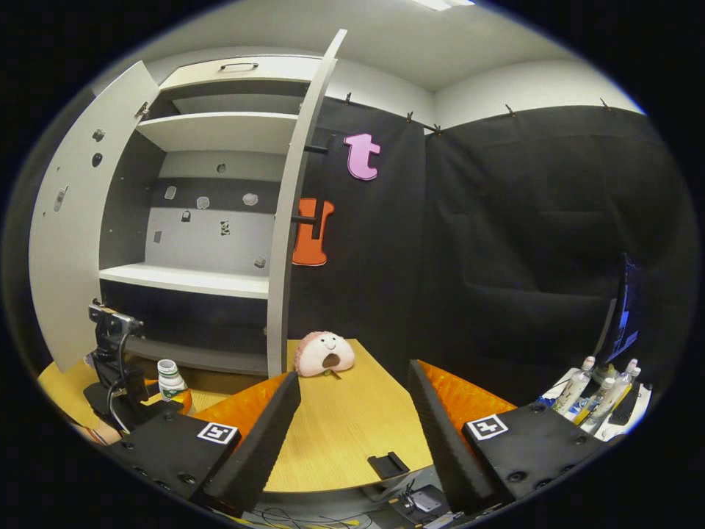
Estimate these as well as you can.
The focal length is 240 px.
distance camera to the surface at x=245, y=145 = 62 cm
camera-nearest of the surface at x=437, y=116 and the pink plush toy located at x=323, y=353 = The pink plush toy located at x=323, y=353
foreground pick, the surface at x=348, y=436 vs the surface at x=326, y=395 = The surface at x=348, y=436
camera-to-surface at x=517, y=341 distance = 75 cm
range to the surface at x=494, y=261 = 88 cm
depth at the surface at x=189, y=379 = 51 cm
